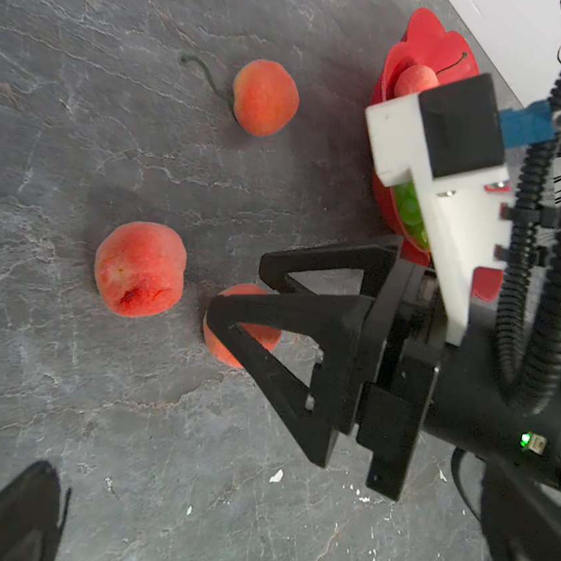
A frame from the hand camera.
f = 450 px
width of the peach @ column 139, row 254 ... 39 mm
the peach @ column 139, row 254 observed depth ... 199 mm
